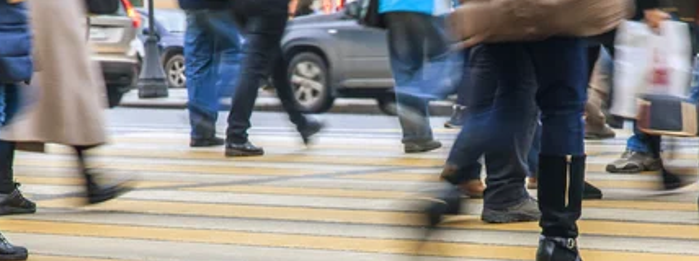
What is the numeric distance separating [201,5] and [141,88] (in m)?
14.9

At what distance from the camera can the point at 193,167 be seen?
11.5m

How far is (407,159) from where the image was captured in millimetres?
11917

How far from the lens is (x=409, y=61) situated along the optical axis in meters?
12.2

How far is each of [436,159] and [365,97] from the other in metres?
9.84

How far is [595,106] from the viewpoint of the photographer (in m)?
12.2

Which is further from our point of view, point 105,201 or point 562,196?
point 105,201

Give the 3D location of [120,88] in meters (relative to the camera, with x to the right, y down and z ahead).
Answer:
(-2.55, -0.46, 22.16)

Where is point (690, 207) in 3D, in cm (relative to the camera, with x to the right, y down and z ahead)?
(149, 34, 869)

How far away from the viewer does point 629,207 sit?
8.74 m

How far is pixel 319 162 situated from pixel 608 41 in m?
2.66

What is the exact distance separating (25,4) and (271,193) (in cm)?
244

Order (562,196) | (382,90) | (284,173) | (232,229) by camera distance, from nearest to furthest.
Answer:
1. (562,196)
2. (232,229)
3. (284,173)
4. (382,90)

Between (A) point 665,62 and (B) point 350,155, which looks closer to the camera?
(A) point 665,62

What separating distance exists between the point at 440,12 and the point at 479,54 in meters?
5.43

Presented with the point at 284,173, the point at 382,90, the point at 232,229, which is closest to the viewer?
the point at 232,229

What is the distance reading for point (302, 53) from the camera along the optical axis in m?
22.3

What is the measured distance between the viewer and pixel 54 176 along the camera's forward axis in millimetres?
10903

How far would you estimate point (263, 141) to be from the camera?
13.9 meters

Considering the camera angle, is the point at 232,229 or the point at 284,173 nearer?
the point at 232,229

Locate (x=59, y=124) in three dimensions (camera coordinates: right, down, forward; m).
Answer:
(-1.22, -0.02, 8.42)

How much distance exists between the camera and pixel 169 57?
1289 inches

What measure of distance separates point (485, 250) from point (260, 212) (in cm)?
177
